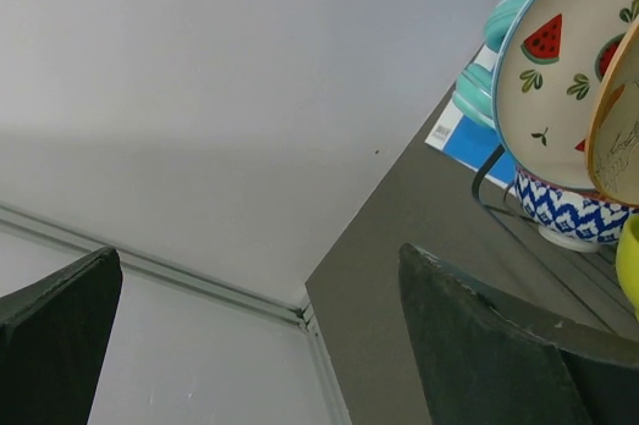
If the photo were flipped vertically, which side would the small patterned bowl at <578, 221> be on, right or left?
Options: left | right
right

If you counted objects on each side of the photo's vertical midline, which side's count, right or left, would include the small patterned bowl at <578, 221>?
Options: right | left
right

